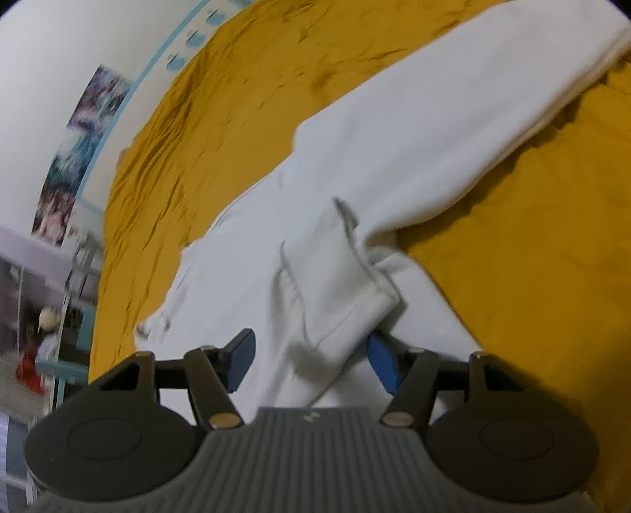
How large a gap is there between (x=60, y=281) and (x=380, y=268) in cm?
237.0

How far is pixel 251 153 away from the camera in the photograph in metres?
0.406

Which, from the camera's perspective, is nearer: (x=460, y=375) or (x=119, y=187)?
(x=460, y=375)

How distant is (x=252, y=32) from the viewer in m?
1.036

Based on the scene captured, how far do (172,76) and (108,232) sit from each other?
0.977 m

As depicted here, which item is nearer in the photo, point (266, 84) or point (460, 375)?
point (460, 375)

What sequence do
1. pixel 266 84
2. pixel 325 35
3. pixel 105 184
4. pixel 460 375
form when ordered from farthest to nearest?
pixel 105 184, pixel 266 84, pixel 325 35, pixel 460 375

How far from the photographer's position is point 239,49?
41.64 inches

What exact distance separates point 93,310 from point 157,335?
169.3 centimetres

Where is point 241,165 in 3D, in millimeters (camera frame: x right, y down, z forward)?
(-109, -148, 415)

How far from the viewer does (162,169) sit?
118.7 centimetres

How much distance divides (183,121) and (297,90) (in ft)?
3.615

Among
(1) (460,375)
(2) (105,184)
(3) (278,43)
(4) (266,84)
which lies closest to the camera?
(1) (460,375)

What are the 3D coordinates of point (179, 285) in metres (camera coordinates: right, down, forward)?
(-0.190, 0.030, 0.387)

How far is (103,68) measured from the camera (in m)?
1.141

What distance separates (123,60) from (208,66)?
667 mm

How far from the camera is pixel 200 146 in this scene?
2.662ft

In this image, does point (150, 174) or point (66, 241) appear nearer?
point (150, 174)

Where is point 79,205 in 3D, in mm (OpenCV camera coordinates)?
(-1638, -412, 1548)

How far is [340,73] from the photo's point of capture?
0.977 ft

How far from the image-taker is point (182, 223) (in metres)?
0.548

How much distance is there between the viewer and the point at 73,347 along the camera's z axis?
1647mm

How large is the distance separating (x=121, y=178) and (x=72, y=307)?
99.2 cm
